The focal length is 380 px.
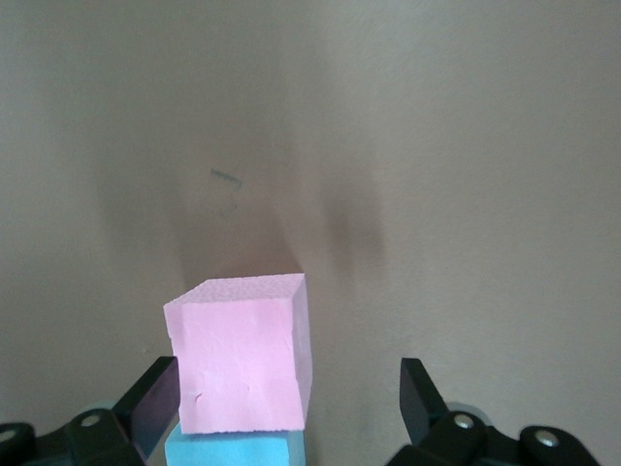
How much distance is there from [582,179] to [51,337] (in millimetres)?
333

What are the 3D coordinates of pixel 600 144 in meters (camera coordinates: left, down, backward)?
(-0.158, -0.051, -0.205)

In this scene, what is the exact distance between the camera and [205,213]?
0.735 ft

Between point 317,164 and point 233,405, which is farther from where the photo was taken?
point 317,164

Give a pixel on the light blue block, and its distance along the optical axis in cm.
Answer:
(228,451), 17.5 cm

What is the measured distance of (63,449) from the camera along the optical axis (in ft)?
0.325

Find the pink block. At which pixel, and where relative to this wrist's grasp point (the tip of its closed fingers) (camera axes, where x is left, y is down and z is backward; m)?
(244, 354), offset (0.021, -0.010, -0.003)

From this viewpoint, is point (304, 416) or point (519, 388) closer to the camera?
point (304, 416)

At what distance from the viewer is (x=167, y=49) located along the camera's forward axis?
0.709ft

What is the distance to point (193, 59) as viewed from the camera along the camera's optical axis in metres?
0.216

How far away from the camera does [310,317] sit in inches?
8.89

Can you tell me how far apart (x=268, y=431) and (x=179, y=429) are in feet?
0.152

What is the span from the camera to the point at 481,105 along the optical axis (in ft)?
0.682

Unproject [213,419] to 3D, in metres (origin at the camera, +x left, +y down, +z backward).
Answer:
(0.046, 0.084, -0.172)

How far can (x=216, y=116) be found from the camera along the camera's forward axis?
21.8 cm

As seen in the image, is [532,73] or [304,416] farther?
[532,73]

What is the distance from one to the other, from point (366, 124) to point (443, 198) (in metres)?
0.061

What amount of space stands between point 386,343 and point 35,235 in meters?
0.227

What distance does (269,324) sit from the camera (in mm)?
166
